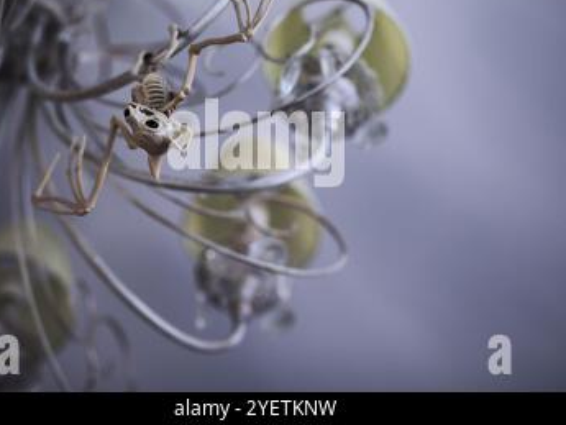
[request] When you look at this photo, can you tell me which of the two, pixel column 319, row 145 or pixel column 141, row 100, is positioned farther away from the camera that took it? Use a full sentence.
[reply] Comparing how far pixel column 319, row 145 and pixel column 141, row 100 are from the camera, the farther is pixel column 319, row 145.
[request] How much extra depth does pixel column 301, row 89 have over pixel column 146, row 92? Use a full sentence.
[reply] How much farther pixel column 301, row 89 is than pixel column 146, row 92 from the camera: 22.4 cm.
[request] Report the depth value at the skeleton skull. Use a full sentence.
[reply] The skeleton skull lies at roughly 83.0 cm from the camera.
[request] distance from camera to the hanging skeleton figurine? Use a full sentence.
[reply] The image puts the hanging skeleton figurine at a depth of 84.7 cm.
[request] How far from the skeleton skull @ column 156, row 133 is the hanging skeleton figurine @ column 158, row 102? Use a full sentence.
[reply] Going straight from the hanging skeleton figurine @ column 158, row 102 to the skeleton skull @ column 156, row 133 covers 2.6 cm.
